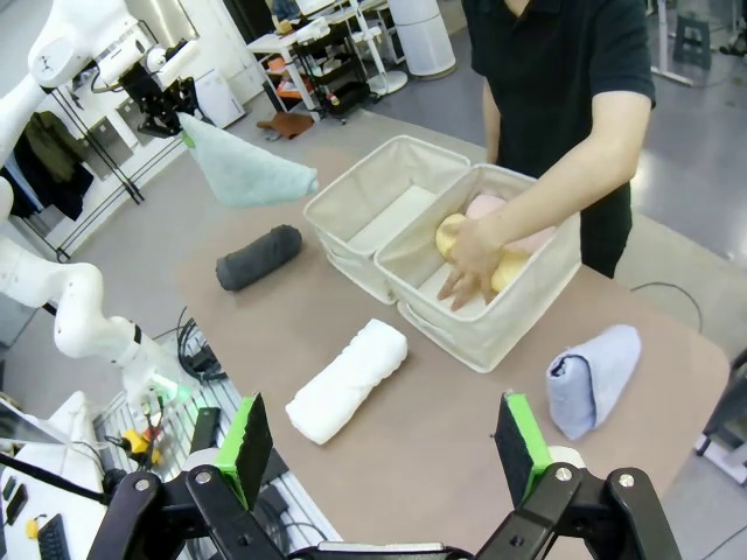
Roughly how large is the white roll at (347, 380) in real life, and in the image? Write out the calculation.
Physical size: about 21.3 cm
Endpoints: (299, 429), (398, 331)
Apparent size = sqrt((398 - 299)^2 + (429 - 331)^2) = 139 px
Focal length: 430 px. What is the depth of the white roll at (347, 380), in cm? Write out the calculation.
Distance = focal length * physical size / apparent size = 430 * 21.3 / 139 = 65.9 cm
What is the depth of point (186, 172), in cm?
367.3
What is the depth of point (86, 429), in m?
0.968
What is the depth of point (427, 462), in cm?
58.5
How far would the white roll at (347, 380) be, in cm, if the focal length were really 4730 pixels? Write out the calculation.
Distance = focal length * physical size / apparent size = 4730 * 21.3 / 139 = 724.8 cm
